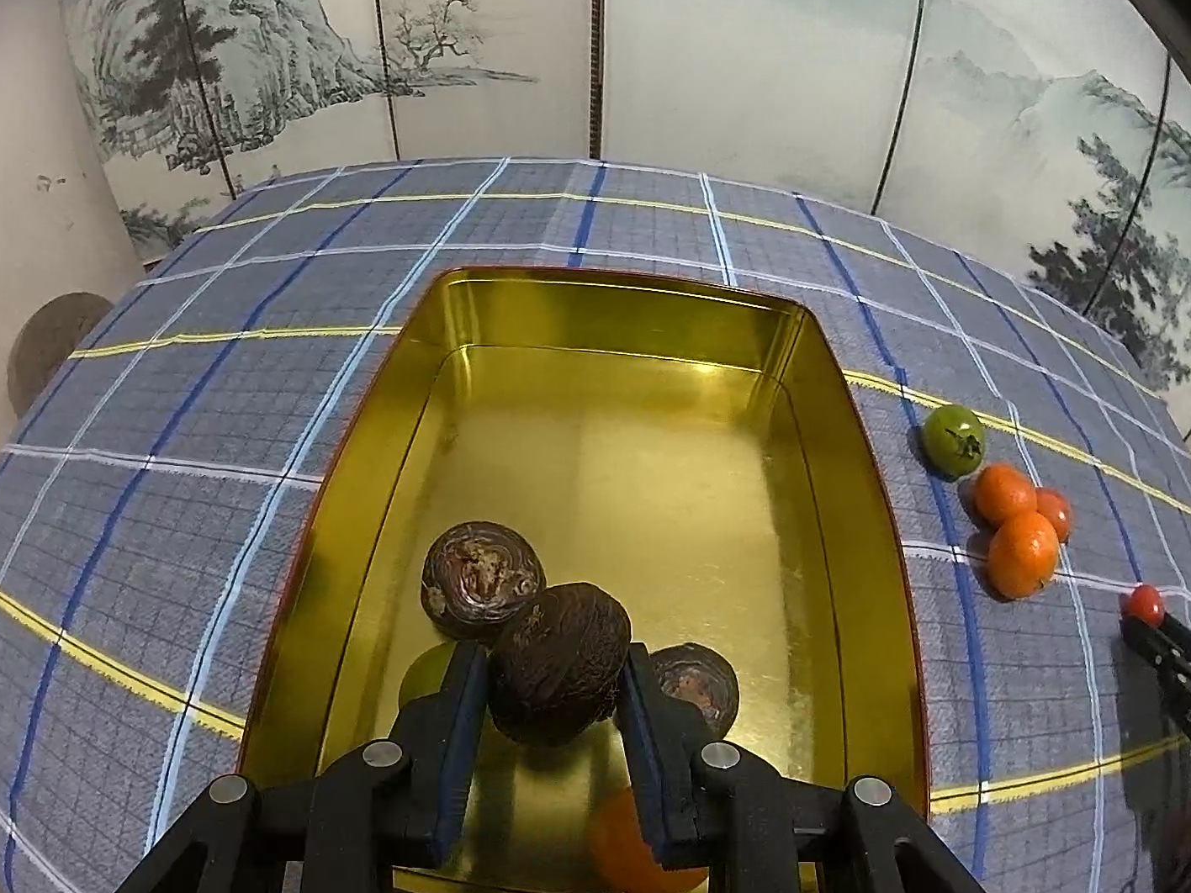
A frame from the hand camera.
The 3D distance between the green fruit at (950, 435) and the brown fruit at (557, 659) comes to twenty-two centimetres.
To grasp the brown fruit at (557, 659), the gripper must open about three centimetres.
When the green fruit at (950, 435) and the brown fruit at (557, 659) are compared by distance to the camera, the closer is the brown fruit.
